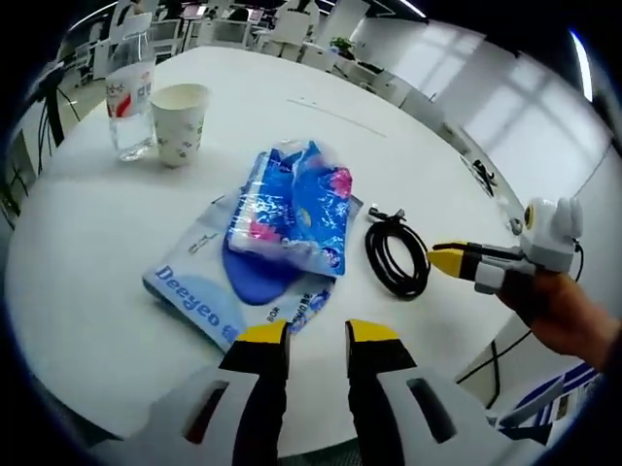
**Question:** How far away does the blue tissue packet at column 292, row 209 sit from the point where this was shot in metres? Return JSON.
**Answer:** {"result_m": 0.172}

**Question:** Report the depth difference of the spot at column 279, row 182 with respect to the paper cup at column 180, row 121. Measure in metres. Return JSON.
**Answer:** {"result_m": 0.066}

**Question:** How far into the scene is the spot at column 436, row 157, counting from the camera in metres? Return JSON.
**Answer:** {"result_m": 0.684}

